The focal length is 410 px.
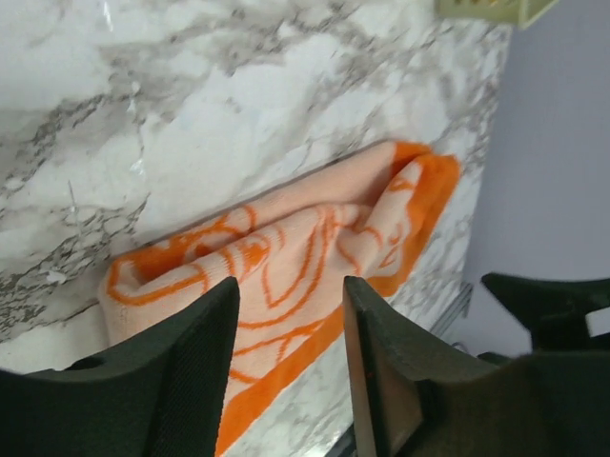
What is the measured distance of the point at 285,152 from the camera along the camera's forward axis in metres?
0.287

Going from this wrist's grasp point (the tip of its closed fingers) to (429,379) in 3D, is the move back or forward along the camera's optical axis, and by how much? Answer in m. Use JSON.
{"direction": "back", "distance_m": 0.093}

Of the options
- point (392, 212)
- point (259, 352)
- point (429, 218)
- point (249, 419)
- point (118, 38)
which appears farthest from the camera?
point (429, 218)

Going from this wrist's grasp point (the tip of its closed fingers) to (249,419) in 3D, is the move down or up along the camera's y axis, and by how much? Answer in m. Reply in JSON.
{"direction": "down", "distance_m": 0.125}

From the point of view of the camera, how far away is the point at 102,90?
0.595 feet

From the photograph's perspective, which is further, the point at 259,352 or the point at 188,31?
the point at 259,352

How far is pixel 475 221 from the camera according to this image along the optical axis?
77.9 centimetres

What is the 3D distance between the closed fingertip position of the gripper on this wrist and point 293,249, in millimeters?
142

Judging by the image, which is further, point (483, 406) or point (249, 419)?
point (249, 419)

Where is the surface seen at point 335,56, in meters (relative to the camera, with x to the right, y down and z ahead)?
(0.023, -0.124, 0.299)

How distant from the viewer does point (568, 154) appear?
0.638 metres

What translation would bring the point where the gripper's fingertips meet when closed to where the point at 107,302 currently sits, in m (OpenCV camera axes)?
(-0.084, 0.013, 0.037)

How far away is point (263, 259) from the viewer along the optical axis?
0.253 meters

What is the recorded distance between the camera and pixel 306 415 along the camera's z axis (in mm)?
445

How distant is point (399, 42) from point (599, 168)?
0.456 meters

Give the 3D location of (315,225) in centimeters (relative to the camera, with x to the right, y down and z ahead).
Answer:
(0.8, -0.2, 30.2)

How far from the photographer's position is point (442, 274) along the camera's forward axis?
2.246 ft

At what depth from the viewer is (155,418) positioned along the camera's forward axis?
0.071 meters

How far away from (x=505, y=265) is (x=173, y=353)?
2.657ft

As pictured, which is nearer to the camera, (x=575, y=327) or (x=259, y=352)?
(x=259, y=352)

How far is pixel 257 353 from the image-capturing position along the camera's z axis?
27.2 centimetres

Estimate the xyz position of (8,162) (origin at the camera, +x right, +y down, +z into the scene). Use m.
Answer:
(-0.116, -0.026, 0.162)

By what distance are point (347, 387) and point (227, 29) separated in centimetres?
42.9

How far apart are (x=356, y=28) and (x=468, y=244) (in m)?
0.604

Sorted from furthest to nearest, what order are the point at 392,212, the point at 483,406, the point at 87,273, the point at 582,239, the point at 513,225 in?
the point at 513,225
the point at 582,239
the point at 392,212
the point at 87,273
the point at 483,406

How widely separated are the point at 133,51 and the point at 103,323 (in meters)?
0.136

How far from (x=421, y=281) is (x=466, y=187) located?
0.165 meters
